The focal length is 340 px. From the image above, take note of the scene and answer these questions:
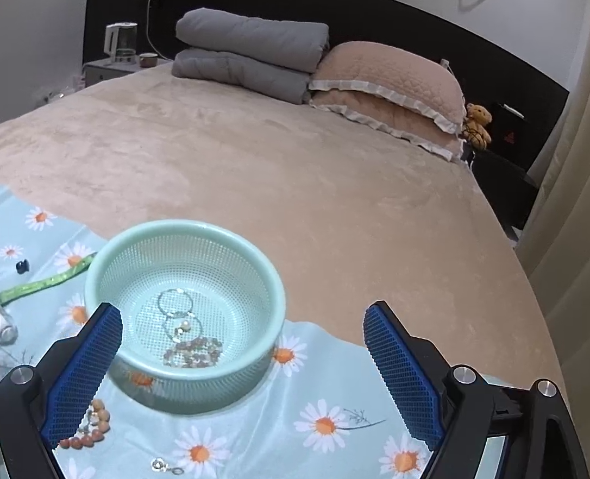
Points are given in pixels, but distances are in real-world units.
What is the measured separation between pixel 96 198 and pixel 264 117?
673 mm

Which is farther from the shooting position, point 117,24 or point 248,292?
point 117,24

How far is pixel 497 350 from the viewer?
1.550ft

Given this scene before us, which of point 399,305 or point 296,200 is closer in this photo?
point 399,305

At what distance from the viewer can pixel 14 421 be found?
0.151ft

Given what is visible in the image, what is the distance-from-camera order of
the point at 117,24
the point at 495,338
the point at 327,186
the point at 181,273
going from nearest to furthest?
the point at 181,273 → the point at 495,338 → the point at 327,186 → the point at 117,24

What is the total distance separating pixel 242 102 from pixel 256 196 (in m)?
0.653

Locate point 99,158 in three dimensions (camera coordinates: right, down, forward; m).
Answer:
(-0.401, -0.165, 0.591)

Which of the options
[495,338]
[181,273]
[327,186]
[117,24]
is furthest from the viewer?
[117,24]

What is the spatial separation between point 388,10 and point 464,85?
526mm

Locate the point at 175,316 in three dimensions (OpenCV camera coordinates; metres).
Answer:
(-0.140, 0.094, 0.374)

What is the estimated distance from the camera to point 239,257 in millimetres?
400

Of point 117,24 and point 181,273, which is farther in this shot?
point 117,24

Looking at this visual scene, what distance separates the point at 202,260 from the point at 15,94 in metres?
1.967

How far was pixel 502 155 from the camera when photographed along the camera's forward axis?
1.513 m

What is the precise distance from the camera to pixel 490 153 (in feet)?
4.672

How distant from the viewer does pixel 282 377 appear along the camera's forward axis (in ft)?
1.143

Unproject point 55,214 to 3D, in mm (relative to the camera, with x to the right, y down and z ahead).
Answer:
(-375, -35, 429)

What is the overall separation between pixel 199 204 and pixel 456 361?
1.600ft

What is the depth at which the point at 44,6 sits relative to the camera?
119.7cm

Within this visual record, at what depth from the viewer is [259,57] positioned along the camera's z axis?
3.938ft

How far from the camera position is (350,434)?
312mm

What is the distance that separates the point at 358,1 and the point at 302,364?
1.620 meters
